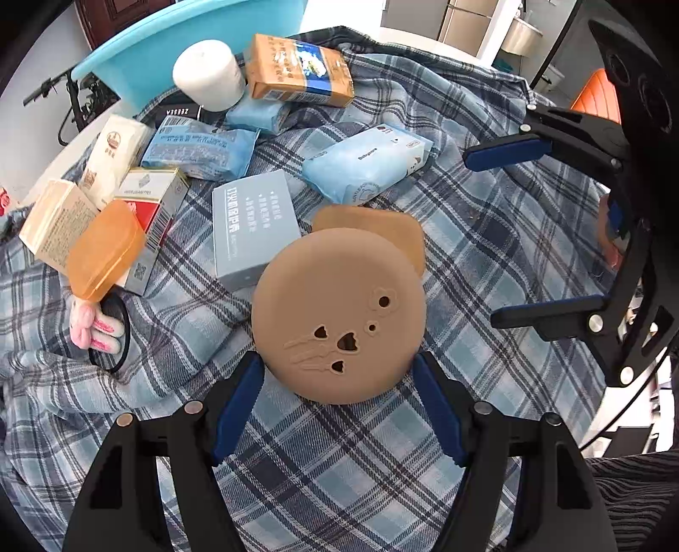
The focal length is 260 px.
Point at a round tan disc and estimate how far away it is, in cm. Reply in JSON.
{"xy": [340, 314], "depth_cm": 10.6}
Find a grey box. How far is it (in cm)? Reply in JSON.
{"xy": [253, 227], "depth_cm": 12.8}
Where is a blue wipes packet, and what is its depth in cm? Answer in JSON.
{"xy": [367, 166], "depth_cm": 14.4}
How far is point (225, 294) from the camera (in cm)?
13.3
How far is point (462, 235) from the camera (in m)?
0.159
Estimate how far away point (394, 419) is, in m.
0.123
